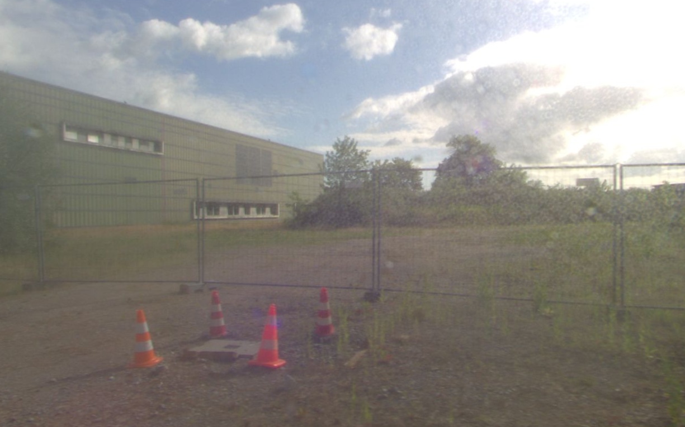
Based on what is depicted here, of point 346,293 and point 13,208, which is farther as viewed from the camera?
point 13,208

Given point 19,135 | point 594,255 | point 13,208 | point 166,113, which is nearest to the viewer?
point 594,255

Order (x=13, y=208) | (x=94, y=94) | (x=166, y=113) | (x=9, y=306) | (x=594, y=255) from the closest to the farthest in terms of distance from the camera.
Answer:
(x=9, y=306) → (x=594, y=255) → (x=13, y=208) → (x=94, y=94) → (x=166, y=113)

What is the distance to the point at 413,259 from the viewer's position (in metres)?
15.9

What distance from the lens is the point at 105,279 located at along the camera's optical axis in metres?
12.2

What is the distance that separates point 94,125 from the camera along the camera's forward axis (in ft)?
141

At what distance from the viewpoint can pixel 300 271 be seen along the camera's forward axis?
12886 millimetres

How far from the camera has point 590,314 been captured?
23.5 ft

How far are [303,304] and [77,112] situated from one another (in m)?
39.5

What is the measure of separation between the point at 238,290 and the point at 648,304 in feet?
21.8

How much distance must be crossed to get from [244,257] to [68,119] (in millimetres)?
30089

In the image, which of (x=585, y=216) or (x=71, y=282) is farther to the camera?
(x=585, y=216)

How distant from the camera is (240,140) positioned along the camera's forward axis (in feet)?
206

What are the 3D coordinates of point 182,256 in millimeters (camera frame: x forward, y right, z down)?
(16185, -4610, 1203)

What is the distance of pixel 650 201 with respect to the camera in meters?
64.8

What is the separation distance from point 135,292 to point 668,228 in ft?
93.7

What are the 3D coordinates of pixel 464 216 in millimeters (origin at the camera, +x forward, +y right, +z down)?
(52563, 11872, 337)

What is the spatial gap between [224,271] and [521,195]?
175ft

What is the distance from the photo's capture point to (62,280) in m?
11.2

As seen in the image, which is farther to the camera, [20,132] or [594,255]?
[20,132]

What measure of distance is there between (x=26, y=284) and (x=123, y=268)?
9.99 feet

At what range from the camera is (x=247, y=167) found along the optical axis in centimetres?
6451

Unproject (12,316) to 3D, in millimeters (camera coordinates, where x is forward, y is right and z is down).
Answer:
(8035, -4654, 1407)
